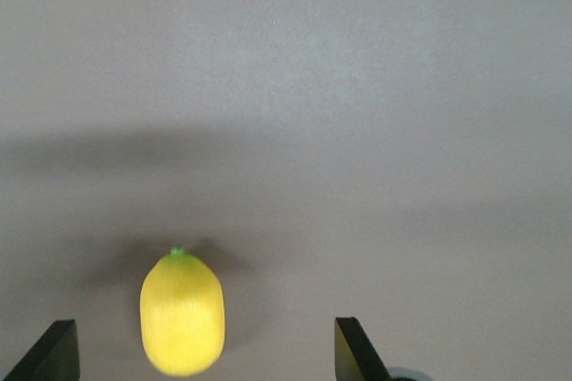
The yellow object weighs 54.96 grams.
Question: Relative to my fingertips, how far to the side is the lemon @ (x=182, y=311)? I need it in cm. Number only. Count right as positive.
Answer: -2.3

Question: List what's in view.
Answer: Yellow lemon-like object, dark gripper fingers, grey surface.

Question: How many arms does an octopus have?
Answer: An octopus has eight arms.

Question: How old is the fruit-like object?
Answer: Can't tell from the photo.

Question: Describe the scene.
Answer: A yellow, lemon-like object with a greenish tip sits on a plain grey surface, casting soft shadows. Two dark gripper fingers show at the bottom edge, one on each side of the object.

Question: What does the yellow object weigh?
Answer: The yellow object weighs 54.96 grams.

